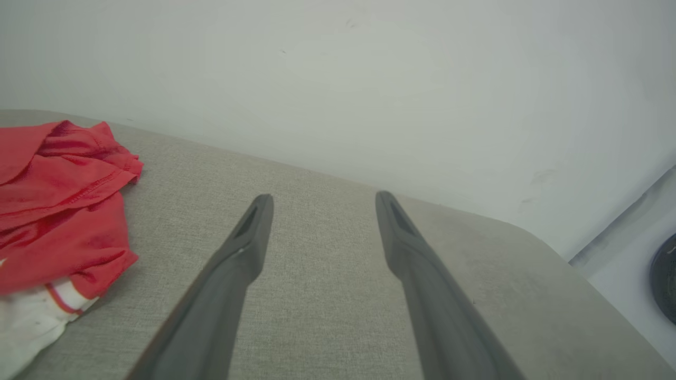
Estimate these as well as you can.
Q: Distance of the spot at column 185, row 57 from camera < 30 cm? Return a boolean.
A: False
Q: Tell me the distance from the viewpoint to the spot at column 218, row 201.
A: 30.4 cm.
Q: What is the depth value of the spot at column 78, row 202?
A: 21.5 cm.
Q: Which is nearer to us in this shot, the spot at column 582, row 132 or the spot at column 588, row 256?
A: The spot at column 582, row 132.
